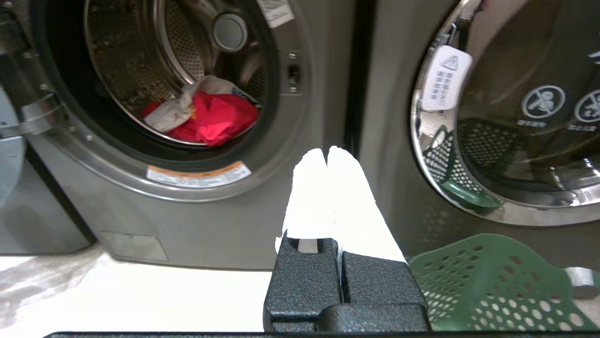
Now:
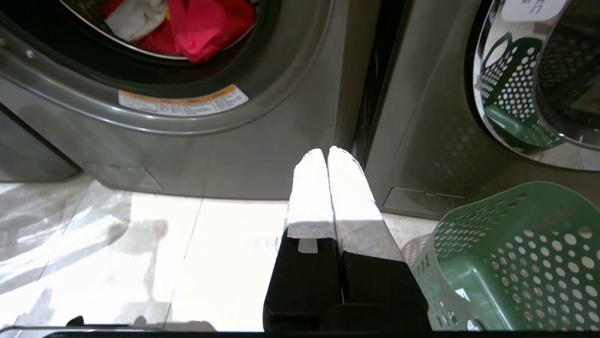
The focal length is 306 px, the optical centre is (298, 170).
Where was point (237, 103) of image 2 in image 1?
[242, 176]
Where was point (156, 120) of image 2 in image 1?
[175, 191]
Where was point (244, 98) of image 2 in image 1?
[248, 172]
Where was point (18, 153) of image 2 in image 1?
[44, 225]
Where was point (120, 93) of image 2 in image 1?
[149, 168]
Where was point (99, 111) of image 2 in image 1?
[130, 183]
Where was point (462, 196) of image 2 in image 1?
hidden
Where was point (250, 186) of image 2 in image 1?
[248, 255]
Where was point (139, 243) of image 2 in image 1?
[138, 312]
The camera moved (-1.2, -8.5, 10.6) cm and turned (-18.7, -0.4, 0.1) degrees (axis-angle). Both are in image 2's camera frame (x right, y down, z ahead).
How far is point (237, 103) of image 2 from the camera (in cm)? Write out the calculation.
In image 1: (242, 176)
Lens distortion: small
With the camera's turn undone = (242, 176) rotated by (18.7, 0.4, -0.1) degrees = (241, 73)
Parallax in y = 73 - 103 = -30 px
Pixels from centre = 73 - 170 = -97 px
Depth = (focal length * move down - pixels from centre * move ahead) / parallax = (306 * (-8.5) - (-97) * 10.6) / (-30) = (-2601 - (-1028.2)) / (-30) = -1572.8 / (-30) = 52.4 cm
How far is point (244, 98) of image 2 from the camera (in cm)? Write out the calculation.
In image 1: (248, 172)
Lens distortion: small
With the camera's turn undone = (248, 172) rotated by (18.7, 0.4, -0.1) degrees = (248, 69)
Parallax in y = 69 - 98 = -29 px
Pixels from centre = 69 - 170 = -101 px
Depth = (focal length * move down - pixels from centre * move ahead) / parallax = (306 * (-8.5) - (-101) * 10.6) / (-29) = (-2601 - (-1070.6)) / (-29) = -1530.4 / (-29) = 52.8 cm
